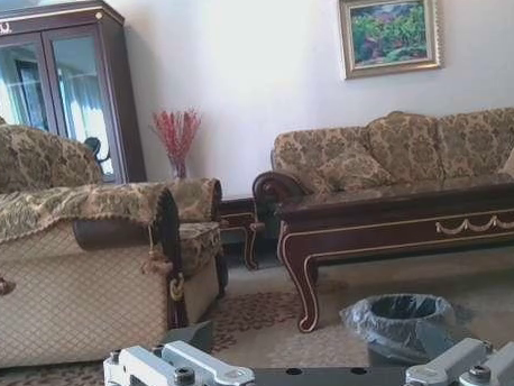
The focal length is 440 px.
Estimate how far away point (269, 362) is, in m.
1.55
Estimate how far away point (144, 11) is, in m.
3.65
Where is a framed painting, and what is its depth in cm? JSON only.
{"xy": [389, 28], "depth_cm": 360.2}
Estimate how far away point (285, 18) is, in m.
3.62
